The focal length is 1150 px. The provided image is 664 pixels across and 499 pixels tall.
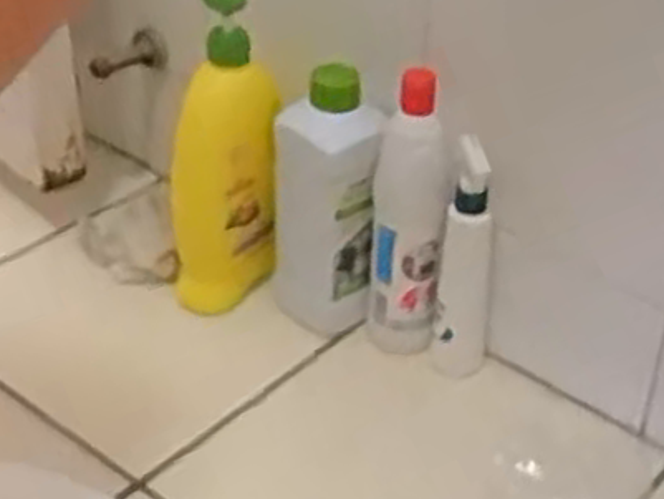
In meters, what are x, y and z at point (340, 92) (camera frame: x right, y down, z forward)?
(0.008, -0.128, 0.948)

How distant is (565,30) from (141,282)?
0.453 m

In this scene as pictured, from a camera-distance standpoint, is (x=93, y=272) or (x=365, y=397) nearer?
(x=365, y=397)

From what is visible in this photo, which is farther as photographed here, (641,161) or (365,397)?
(365,397)

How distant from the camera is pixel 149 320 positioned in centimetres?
110.8

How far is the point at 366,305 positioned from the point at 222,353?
0.496 ft

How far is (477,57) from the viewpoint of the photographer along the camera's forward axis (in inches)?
40.11

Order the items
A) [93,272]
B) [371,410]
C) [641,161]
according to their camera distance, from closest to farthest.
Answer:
[641,161] < [371,410] < [93,272]

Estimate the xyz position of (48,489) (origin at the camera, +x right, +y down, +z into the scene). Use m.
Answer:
(-0.209, 0.179, 0.887)

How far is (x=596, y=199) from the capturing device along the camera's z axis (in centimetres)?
91.8

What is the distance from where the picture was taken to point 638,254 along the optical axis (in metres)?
0.878

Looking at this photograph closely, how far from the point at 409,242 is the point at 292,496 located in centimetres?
22.5

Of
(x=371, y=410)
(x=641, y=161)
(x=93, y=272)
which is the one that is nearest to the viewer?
(x=641, y=161)

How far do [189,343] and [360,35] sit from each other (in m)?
0.338

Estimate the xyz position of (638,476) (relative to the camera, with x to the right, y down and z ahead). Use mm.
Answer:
(241, 179, 886)

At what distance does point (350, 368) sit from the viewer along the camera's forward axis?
101.3 centimetres

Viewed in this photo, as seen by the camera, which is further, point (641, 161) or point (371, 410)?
point (371, 410)

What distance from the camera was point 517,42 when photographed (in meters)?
1.001

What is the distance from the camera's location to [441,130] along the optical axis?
0.913 meters

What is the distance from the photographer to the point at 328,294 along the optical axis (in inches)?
39.82

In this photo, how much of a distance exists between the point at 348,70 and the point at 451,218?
14.6cm

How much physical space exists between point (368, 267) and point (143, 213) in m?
0.249

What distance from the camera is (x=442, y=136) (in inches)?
35.95
